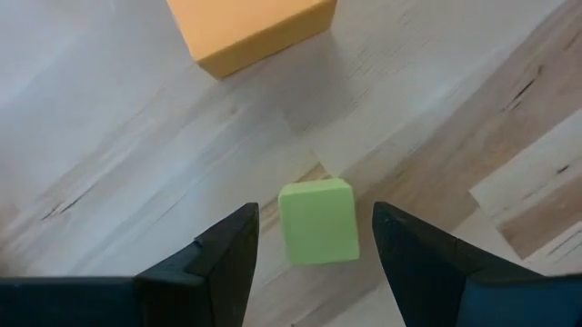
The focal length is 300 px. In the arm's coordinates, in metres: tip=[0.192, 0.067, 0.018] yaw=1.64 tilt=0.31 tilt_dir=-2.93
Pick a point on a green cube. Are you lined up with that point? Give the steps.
Green cube: at (316, 221)
Where the gripper would land: (319, 215)
Gap right in the image ~ -0.001 m
Gap up in the image ~ -0.002 m
Image right, in the arm's axes = (cos(yaw), sin(yaw)) = (cos(1.64), sin(1.64)) = (-0.069, 0.998)
Image up, in the arm's axes = (-sin(yaw), cos(yaw)) = (-0.998, -0.069)
Move = gap right * image right + gap up * image up = -0.001 * (-0.069, 0.998) + (-0.002) * (-0.998, -0.069) = (0.002, -0.001) m
New position = tip + move = (0.192, 0.067) + (0.002, -0.001) = (0.194, 0.066) m
Length of the move = sqrt(0.002**2 + (-0.001)**2) = 0.002 m
Lined up (within 0.02 m)? 0.002 < 0.02, so yes
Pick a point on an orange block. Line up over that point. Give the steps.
Orange block: at (250, 26)
Where the gripper would land: (319, 215)
Gap right in the image ~ -0.026 m
Gap up in the image ~ 0.073 m
Image right, in the arm's axes = (cos(yaw), sin(yaw)) = (cos(1.64), sin(1.64)) = (-0.069, 0.998)
Image up, in the arm's axes = (-sin(yaw), cos(yaw)) = (-0.998, -0.069)
Move = gap right * image right + gap up * image up = -0.026 * (-0.069, 0.998) + 0.073 * (-0.998, -0.069) = (-0.071, -0.031) m
New position = tip + move = (0.192, 0.067) + (-0.071, -0.031) = (0.121, 0.036) m
Length of the move = sqrt((-0.071)**2 + (-0.031)**2) = 0.077 m
Already lined up (within 0.02 m)? 0.077 >= 0.02, so no
